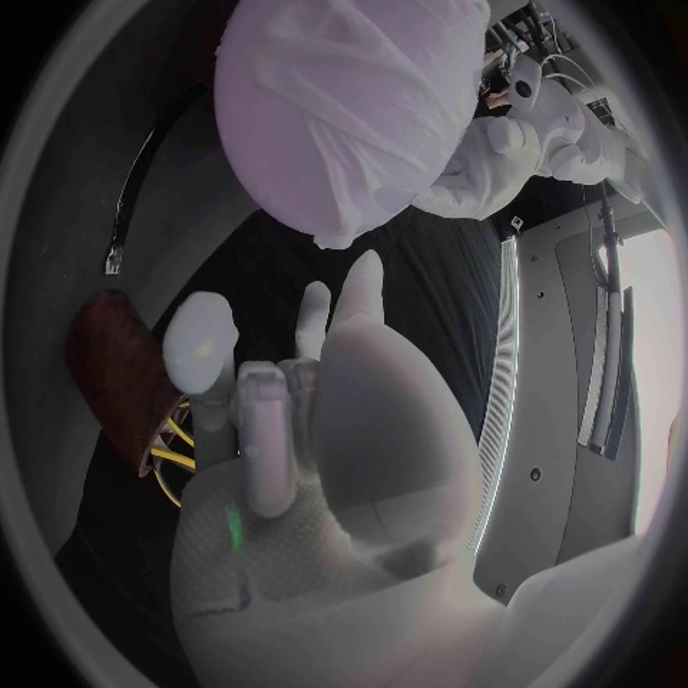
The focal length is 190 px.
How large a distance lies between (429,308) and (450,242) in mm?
593

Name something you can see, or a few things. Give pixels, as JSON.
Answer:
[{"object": "brown cylinder", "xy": [115, 370]}]

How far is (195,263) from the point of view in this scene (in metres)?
0.221

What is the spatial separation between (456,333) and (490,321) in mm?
698

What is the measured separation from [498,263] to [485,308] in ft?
2.830

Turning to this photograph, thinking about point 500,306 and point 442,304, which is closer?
point 442,304

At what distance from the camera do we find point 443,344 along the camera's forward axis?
1076 millimetres

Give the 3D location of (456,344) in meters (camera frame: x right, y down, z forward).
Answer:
(0.775, 0.008, 1.144)

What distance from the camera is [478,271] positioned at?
4.692ft

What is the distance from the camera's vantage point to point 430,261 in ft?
3.598

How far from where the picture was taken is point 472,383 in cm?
121.3

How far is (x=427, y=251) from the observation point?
3.596 feet

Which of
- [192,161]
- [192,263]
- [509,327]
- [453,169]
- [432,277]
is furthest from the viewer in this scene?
[509,327]

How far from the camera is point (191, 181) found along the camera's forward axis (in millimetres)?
123

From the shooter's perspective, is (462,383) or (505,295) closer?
(462,383)

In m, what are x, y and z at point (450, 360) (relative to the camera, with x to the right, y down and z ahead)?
(0.700, 0.087, 1.097)

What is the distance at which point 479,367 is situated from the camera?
1.279m
